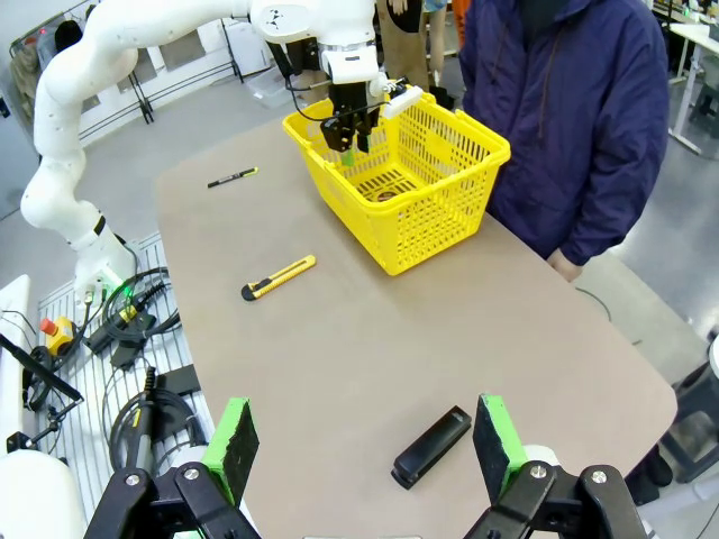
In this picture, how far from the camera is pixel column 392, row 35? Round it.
Around 76 in.
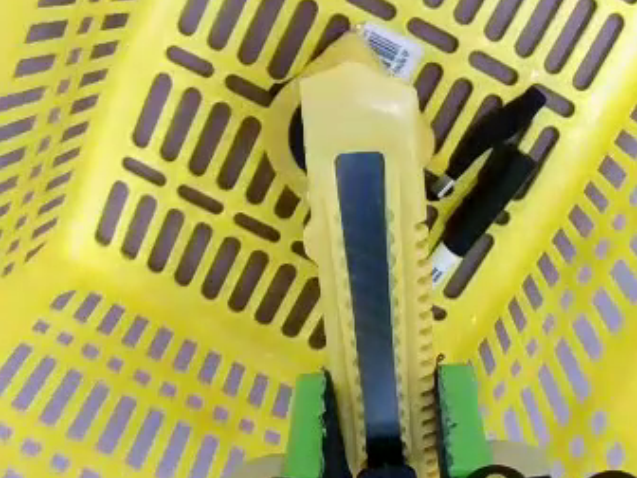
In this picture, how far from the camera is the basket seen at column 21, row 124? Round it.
Around 8 in.
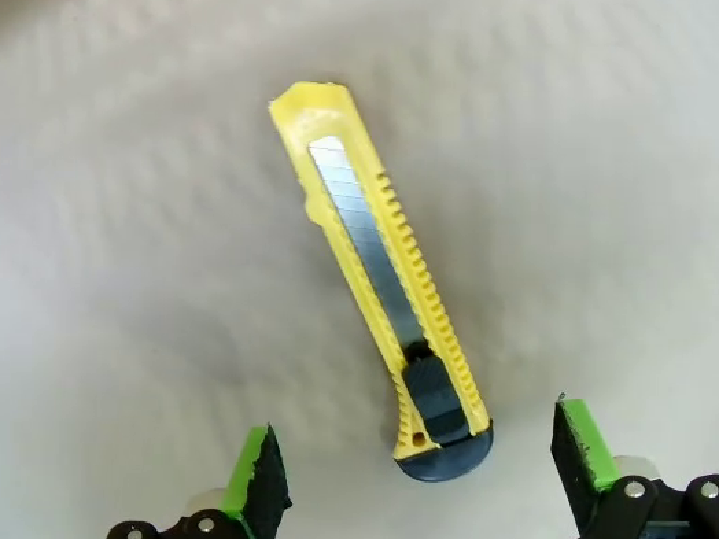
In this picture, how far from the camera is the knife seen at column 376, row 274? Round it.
Around 6 in.
